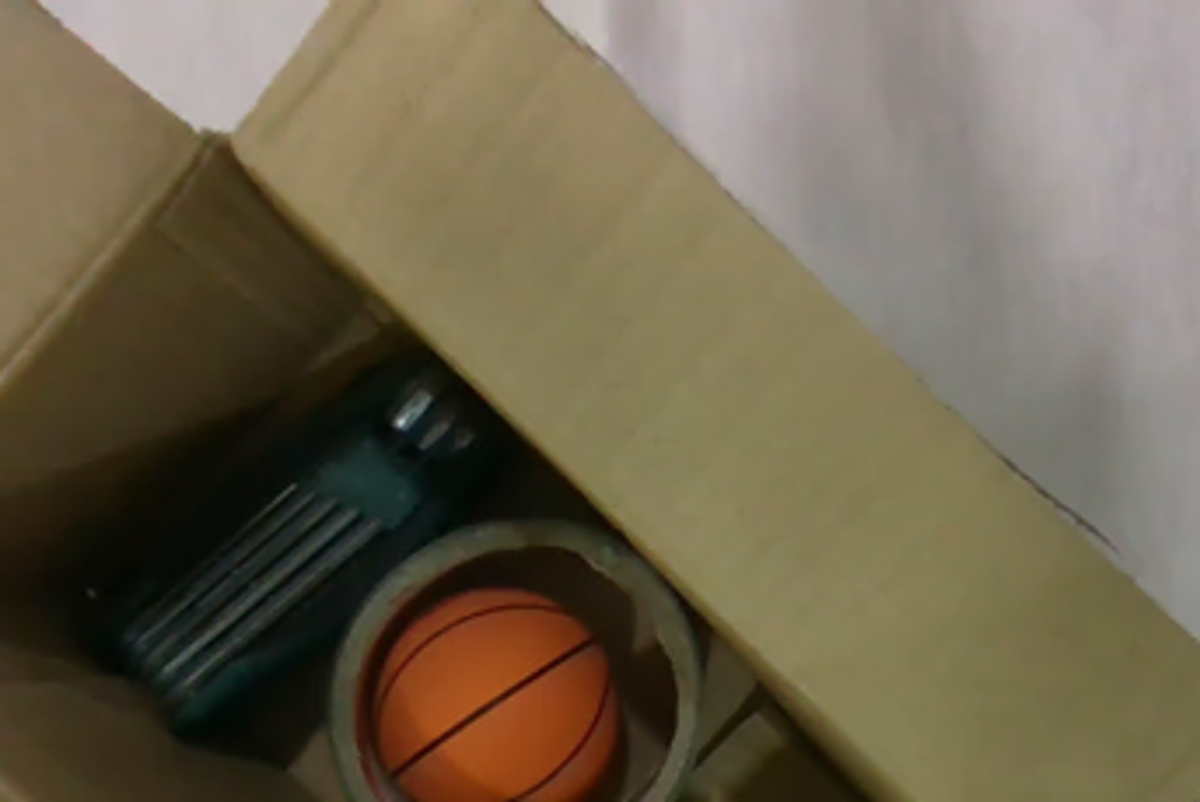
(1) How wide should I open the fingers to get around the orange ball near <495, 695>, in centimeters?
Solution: Roughly 5.8 cm.
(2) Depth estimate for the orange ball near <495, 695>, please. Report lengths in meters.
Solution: It's about 0.361 m away.
